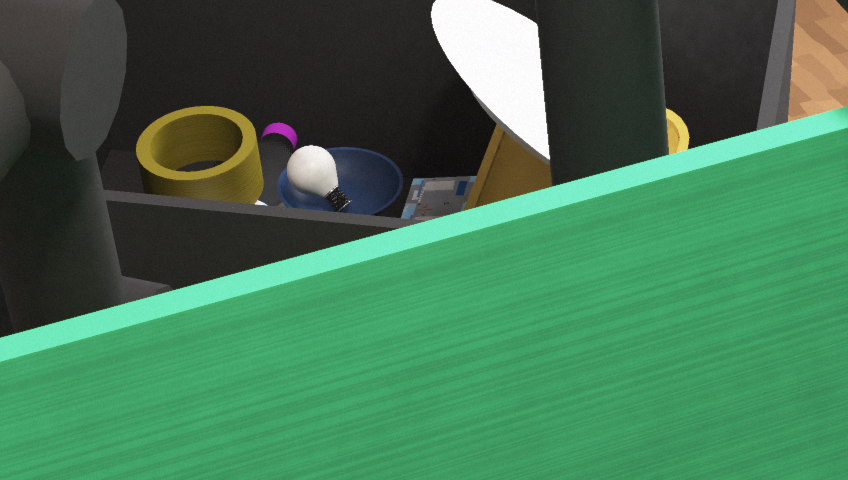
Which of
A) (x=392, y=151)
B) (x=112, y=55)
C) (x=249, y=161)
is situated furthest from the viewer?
(x=392, y=151)

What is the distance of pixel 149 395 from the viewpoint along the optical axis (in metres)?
1.802

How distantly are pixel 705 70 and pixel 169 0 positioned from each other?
45.7cm

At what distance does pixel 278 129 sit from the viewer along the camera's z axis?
280.5cm

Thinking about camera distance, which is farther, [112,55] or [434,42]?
[434,42]

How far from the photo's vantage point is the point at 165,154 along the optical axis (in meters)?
2.682

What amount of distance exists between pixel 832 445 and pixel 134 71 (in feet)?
3.146

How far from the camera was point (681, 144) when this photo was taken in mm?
2662

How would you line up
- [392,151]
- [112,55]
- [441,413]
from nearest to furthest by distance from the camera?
1. [441,413]
2. [112,55]
3. [392,151]

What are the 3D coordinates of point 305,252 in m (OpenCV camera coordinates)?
(-0.087, 0.009, 2.431)

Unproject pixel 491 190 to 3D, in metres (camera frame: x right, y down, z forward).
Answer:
(0.054, -0.040, 2.653)

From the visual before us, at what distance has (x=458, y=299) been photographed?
1865mm

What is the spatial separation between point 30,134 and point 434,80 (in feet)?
2.456

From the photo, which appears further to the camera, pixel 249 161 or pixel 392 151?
pixel 392 151

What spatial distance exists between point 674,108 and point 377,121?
257 millimetres

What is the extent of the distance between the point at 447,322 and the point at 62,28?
361mm

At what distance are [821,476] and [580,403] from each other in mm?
210

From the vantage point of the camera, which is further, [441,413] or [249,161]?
[249,161]

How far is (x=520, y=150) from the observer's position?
2673 millimetres

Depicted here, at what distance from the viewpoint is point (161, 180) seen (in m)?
2.618

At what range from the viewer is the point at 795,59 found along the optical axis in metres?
4.491

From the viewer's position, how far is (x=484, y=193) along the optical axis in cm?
265.1

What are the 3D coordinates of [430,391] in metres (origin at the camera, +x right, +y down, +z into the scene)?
(0.004, 0.087, 1.893)
